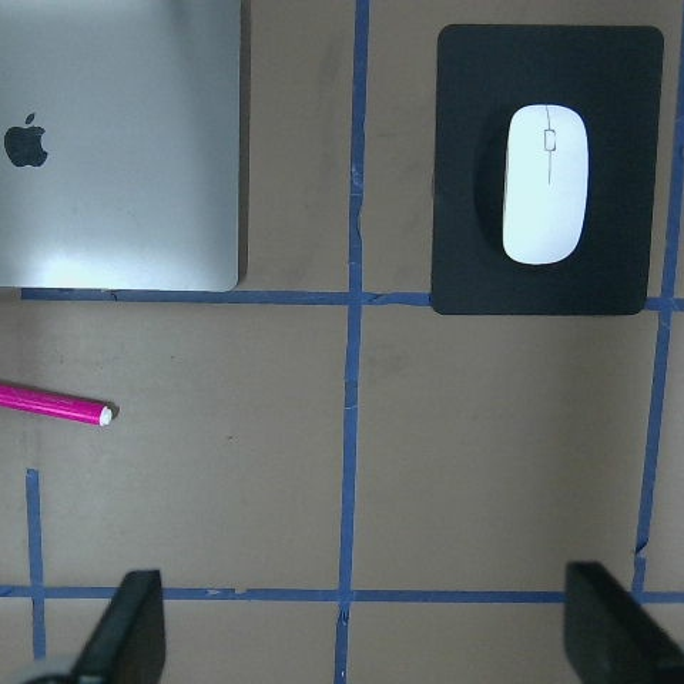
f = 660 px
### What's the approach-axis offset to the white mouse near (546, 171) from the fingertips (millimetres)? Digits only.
325

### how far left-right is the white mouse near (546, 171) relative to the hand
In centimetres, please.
15.3 to the right

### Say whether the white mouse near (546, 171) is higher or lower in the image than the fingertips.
higher

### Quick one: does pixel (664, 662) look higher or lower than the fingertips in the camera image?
lower

